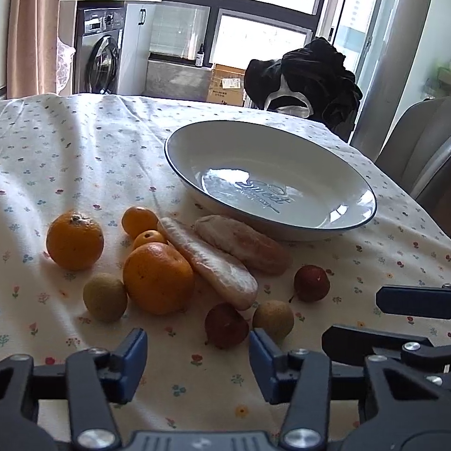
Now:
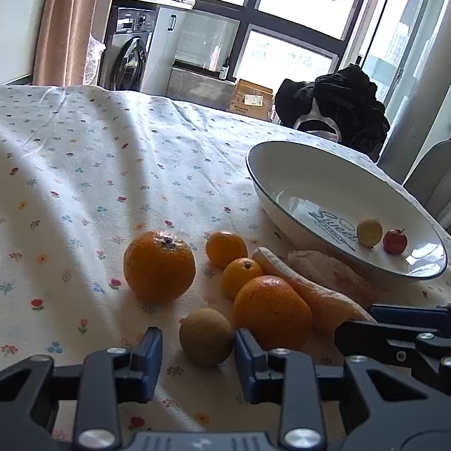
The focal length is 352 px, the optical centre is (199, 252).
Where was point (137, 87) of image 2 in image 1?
[113, 84]
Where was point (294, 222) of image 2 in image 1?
[200, 192]
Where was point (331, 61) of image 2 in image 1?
[305, 36]
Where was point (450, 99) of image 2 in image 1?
[420, 61]
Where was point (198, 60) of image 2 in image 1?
[174, 50]
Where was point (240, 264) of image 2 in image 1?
[143, 234]
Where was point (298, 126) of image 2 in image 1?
[267, 104]
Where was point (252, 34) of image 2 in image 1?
[223, 19]
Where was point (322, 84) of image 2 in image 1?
[289, 60]
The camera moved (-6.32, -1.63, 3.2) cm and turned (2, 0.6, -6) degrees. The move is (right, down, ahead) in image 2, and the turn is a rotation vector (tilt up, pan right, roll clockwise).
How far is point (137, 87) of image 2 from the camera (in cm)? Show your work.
In image 1: (113, 84)
Lens distortion: too large to triangulate
Estimated depth ≈ 197.8 cm
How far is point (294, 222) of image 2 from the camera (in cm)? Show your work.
In image 1: (200, 192)
Lens distortion: small
With the camera's turn undone = (200, 192) rotated by (-2, -0.6, 6) degrees = (202, 205)
Parallax in x = 202 − 294 = -92 px
Pixels from centre = 202 − 199 = 3 px
Depth = (focal length × move right − pixels from centre × move ahead) / parallax = (352 × (-6.32) − 3 × 3.2) / (-92) = (-2224.64 − 9.6) / (-92) = -2234.24 / (-92) = 24.3 cm
